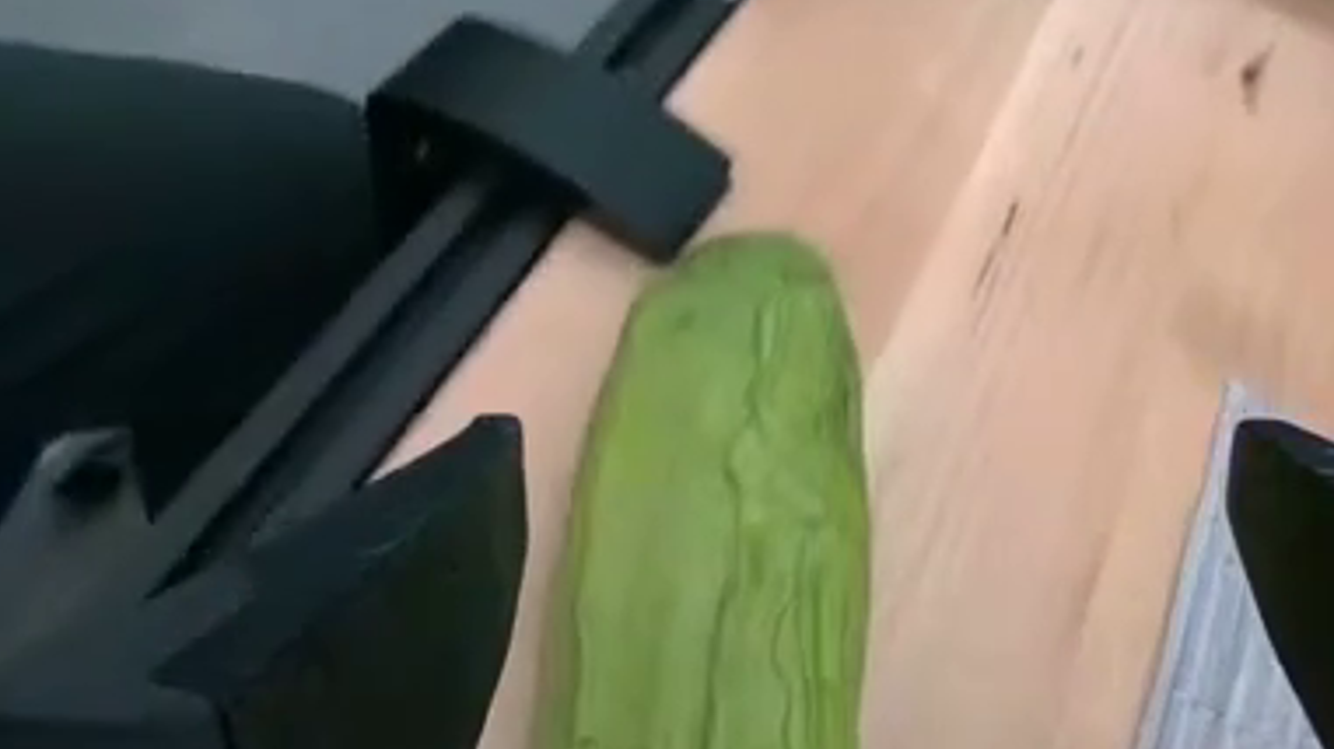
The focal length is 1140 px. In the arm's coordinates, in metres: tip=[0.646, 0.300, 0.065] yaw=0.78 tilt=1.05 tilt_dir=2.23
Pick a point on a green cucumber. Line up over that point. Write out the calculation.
Green cucumber: at (702, 701)
Spot straight below the gripper: (831, 577)
Error right in the picture ≈ -0.013 m
Error up in the picture ≈ -0.015 m
Picture right, in the arm's axes = (cos(yaw), sin(yaw)) = (cos(0.78), sin(0.78)) = (0.711, 0.703)
Picture up, in the arm's axes = (-sin(yaw), cos(yaw)) = (-0.703, 0.711)
Move = error right × picture right + error up × picture up = -0.013 × (0.711, 0.703) + (-0.015) × (-0.703, 0.711) = (0.001, -0.020) m
New position = tip + move = (0.646, 0.300) + (0.001, -0.020) = (0.647, 0.280) m
Distance to move = √(0.001² + (-0.020)²) = 0.02002 m
Already lined up (within 0.02 m)? 0.02002 ≥ 0.02, so no
